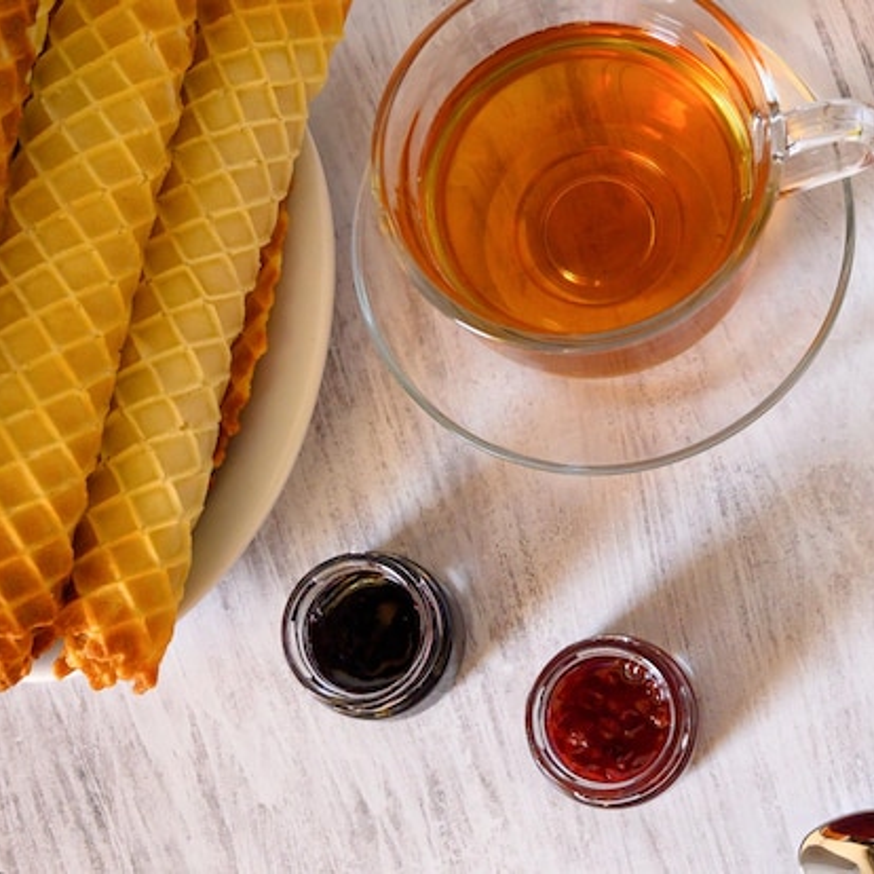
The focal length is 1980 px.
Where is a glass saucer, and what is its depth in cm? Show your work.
Pixel: (638, 397)
Edge pixels: (402, 385), (832, 321)
Span in the image = √((832 − 402)² + (385 − 321)²) = 435 px
Actual span ≈ 11.5 cm
Distance from the camera = focal length × actual span / span in the image = 1980 × 11.5 / 435 = 52.3 cm
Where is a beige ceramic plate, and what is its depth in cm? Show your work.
Pixel: (271, 391)
Edge pixels: (186, 611), (317, 150)
Span in the image = √((317 − 186)² + (611 − 150)²) = 479 px
Actual span ≈ 12.8 cm
Distance from the camera = focal length × actual span / span in the image = 1980 × 12.8 / 479 = 52.9 cm
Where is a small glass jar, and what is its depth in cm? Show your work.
Pixel: (372, 636)
Edge pixels: (286, 606), (459, 663)
Span in the image = √((459 − 286)² + (663 − 606)²) = 182 px
Actual span ≈ 5.0 cm
Distance from the camera = focal length × actual span / span in the image = 1980 × 5.0 / 182 = 54.4 cm
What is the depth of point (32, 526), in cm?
48.2
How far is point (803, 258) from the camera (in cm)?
51.7
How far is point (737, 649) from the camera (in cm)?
54.9
